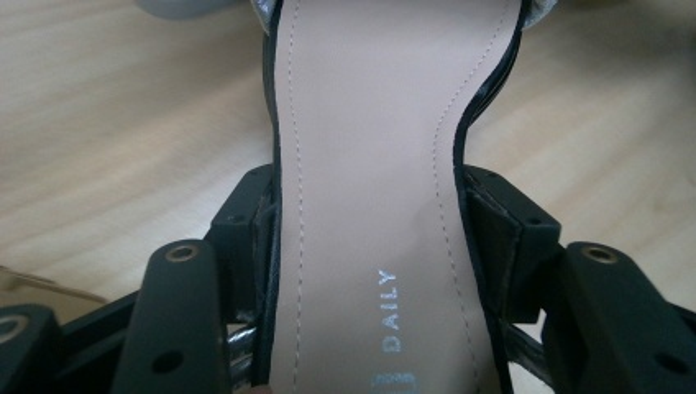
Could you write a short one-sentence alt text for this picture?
A robot gripper's dark jaws sit on either side of a shoe with a beige stitched insole, above a pale wood-grain surface.
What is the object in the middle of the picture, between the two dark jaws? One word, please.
Shoe
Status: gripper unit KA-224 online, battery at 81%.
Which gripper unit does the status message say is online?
Unit KA-224
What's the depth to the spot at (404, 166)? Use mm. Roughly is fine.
around 91 mm
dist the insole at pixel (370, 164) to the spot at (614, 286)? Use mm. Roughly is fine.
around 55 mm
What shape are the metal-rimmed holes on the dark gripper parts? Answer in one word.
Round
